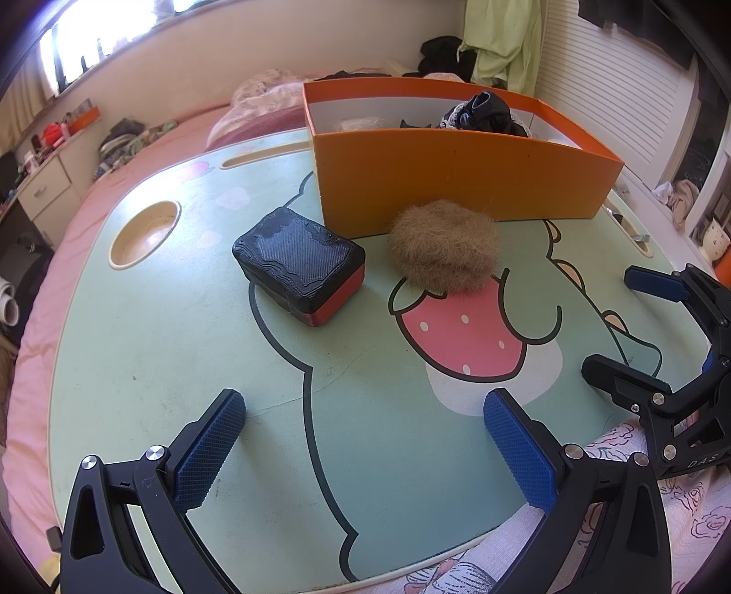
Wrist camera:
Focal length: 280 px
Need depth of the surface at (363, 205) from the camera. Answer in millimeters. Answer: approx. 139 millimeters
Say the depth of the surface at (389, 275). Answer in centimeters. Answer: approx. 14.5 centimeters
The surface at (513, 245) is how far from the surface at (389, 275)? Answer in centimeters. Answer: approx. 8.6 centimeters
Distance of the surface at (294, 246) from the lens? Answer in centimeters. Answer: approx. 11.8 centimeters
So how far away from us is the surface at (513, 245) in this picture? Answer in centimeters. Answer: approx. 15.9 centimeters
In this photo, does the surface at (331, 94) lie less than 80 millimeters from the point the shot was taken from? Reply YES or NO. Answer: NO
